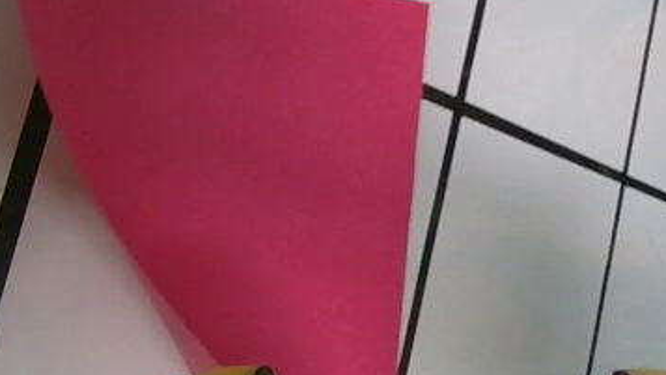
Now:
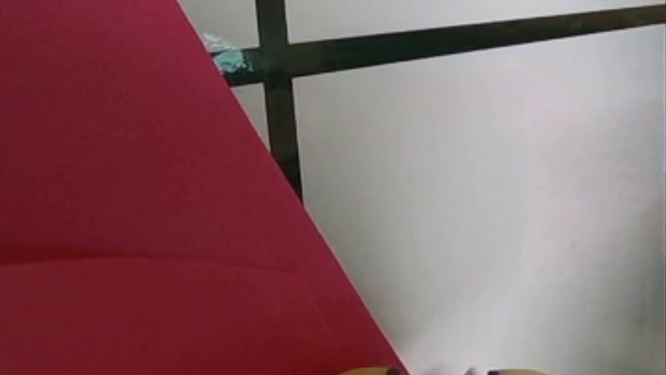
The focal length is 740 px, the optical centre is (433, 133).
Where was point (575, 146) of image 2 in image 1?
[560, 223]
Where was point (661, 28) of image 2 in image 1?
[617, 185]
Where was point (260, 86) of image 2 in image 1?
[450, 111]
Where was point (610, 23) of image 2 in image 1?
[592, 167]
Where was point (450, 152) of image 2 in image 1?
[506, 187]
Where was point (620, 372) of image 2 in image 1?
out of view
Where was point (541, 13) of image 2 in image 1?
[560, 143]
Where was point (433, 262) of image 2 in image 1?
[485, 238]
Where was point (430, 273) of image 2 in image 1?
[482, 243]
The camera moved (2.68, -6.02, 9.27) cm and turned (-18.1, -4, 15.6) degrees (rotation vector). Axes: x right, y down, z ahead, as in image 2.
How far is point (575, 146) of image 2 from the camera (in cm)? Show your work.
In image 1: (560, 223)
Lens distortion: small
Without the rotation = (560, 223) rotated by (18.1, 4, -15.6) degrees = (604, -57)
Parallax in y = -57 − 146 = -203 px
Pixels from centre = -57 − 133 = -190 px
Depth = (focal length × move down − pixels from centre × move ahead) ÷ parallax = (740 × (-6.02) − (-190) × 9.27) ÷ (-203) = (-4454.8 − (-1761.3)) ÷ (-203) = -2693.5 ÷ (-203) = 13.3 cm
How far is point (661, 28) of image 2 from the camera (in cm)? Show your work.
In image 1: (617, 185)
Lens distortion: small
Without the rotation = (617, 185) rotated by (18.1, 4, -15.6) degrees = (656, -114)
Parallax in y = -114 − 28 = -142 px
Pixels from centre = -114 − 133 = -247 px
Depth = (focal length × move down − pixels from centre × move ahead) ÷ parallax = (740 × (-6.02) − (-247) × 9.27) ÷ (-142) = (-4454.8 − (-2289.69)) ÷ (-142) = -2165.11 ÷ (-142) = 15.2 cm
